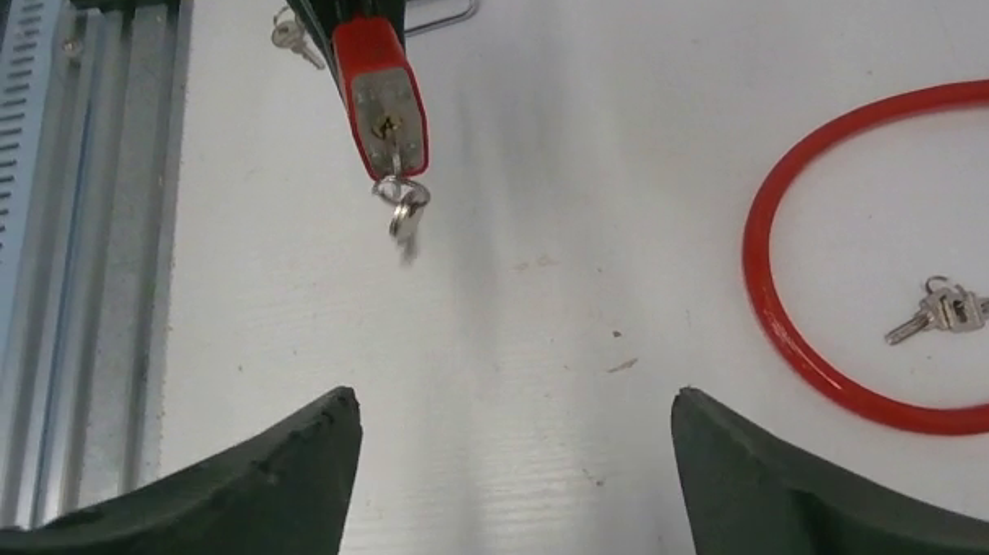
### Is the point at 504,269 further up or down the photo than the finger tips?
up

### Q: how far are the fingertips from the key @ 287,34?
approx 33.9 cm

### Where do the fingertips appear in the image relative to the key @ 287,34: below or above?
below

